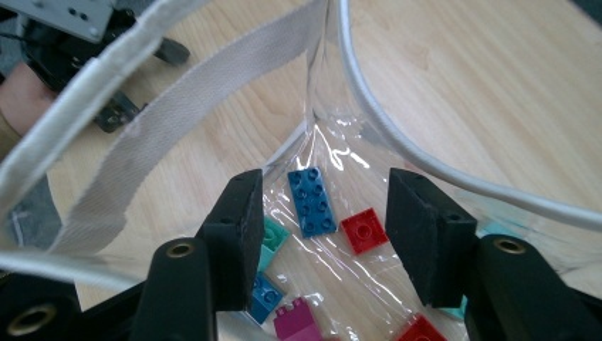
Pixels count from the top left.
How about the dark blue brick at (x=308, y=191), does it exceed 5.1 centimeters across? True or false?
False.
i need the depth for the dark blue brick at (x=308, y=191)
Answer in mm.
Close to 286 millimeters.
